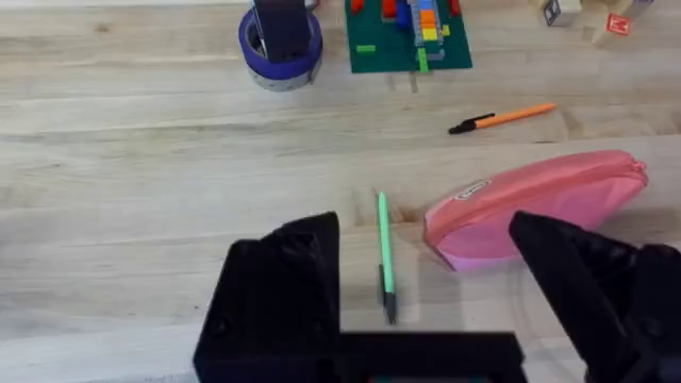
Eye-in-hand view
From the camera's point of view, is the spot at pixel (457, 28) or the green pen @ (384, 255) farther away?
the spot at pixel (457, 28)
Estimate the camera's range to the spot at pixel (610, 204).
398 millimetres
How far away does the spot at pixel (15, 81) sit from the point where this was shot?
477 millimetres
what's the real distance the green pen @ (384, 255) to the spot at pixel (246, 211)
165 millimetres
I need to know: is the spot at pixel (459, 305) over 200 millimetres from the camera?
yes
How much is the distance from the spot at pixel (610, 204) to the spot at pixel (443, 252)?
175 millimetres
